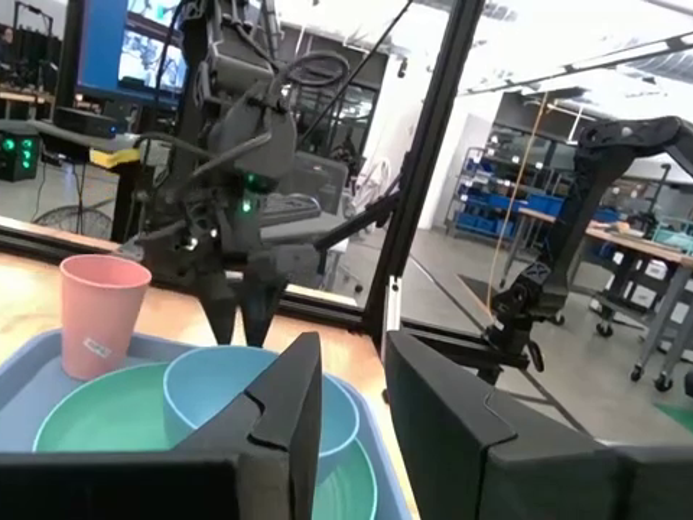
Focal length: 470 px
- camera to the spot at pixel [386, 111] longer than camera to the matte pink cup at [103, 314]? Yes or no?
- Yes.
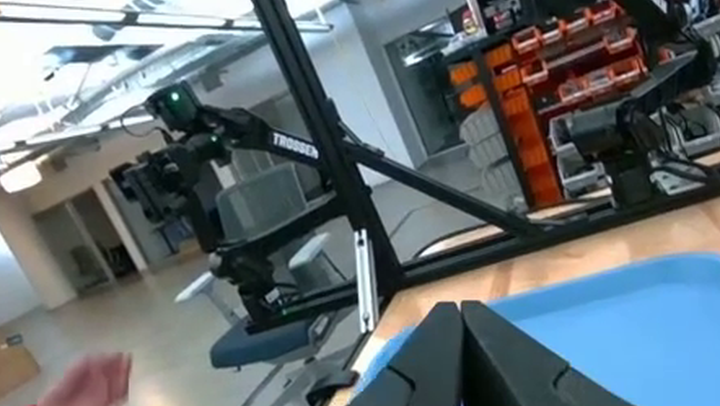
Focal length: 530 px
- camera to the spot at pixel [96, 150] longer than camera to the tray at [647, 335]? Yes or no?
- Yes.
